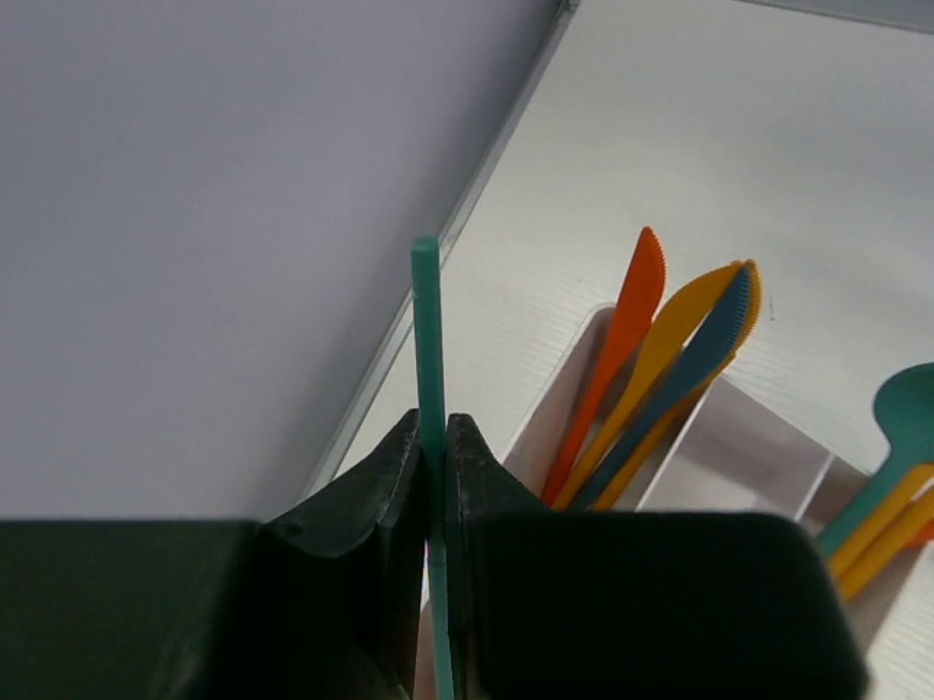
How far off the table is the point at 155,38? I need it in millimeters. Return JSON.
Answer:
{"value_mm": 207}
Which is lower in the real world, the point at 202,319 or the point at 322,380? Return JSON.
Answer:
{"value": "point at 322,380"}
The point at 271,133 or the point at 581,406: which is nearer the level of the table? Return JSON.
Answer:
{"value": "point at 581,406"}
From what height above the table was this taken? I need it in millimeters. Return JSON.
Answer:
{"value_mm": 334}
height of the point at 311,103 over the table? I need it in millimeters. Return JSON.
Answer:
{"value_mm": 130}
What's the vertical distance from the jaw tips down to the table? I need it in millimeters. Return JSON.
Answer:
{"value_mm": 193}
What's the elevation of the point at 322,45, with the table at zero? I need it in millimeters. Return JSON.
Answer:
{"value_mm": 142}
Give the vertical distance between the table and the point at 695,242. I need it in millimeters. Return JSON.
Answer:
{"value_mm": 0}
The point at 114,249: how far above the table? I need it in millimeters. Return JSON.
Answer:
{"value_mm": 178}
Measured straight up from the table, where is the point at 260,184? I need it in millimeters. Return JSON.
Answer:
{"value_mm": 132}
